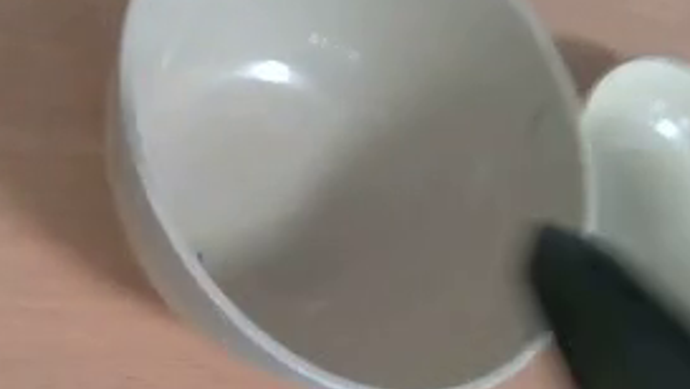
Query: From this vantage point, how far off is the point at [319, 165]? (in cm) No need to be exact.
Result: 28 centimeters.
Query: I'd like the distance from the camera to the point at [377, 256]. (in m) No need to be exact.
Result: 0.27 meters.
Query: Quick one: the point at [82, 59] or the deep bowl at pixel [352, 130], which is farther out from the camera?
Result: The deep bowl at pixel [352, 130].
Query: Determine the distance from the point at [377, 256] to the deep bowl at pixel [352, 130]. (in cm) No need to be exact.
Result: 4 centimeters.
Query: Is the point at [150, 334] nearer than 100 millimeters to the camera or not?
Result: No.
